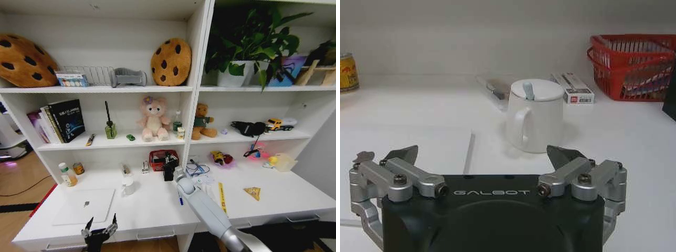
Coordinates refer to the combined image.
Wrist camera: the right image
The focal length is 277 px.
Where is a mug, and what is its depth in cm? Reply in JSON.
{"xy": [534, 115], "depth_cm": 41.7}
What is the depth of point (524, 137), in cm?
42.8
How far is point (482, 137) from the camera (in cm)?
48.9
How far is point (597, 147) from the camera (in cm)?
45.2
